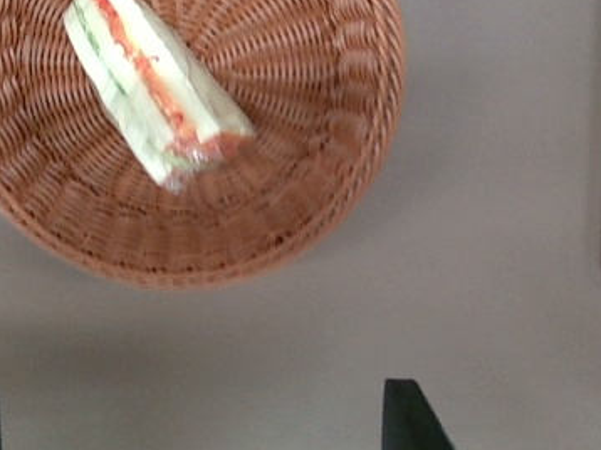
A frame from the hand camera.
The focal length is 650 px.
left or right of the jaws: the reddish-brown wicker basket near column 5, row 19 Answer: Left, I think.
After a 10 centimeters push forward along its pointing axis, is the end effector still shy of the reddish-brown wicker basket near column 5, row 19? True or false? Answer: true
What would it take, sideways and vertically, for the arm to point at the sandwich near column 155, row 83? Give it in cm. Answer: About 3.7 centimeters left and 7.1 centimeters up.
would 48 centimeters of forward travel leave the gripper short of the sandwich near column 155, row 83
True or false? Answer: false
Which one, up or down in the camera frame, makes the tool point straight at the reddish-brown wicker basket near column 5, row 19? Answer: I'd say up.
